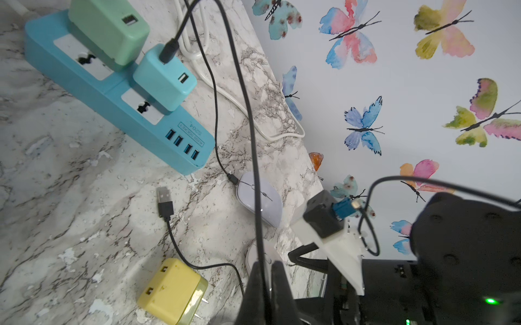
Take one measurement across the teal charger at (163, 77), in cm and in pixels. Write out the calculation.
Actual span: about 4.1 cm
Opposite edges: (149, 94), (180, 60)
Apparent span = sqrt((180 - 149)^2 + (94 - 60)^2) = 46 px
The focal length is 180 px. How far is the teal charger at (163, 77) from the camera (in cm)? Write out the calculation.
Distance from the camera = focal length * actual span / apparent span = 180 * 4.1 / 46 = 16.0 cm
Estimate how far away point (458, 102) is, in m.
0.39
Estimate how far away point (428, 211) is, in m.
0.14
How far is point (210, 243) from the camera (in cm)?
22.8
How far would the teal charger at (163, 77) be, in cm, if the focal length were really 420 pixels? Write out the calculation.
Distance from the camera = focal length * actual span / apparent span = 420 * 4.1 / 46 = 37.4 cm
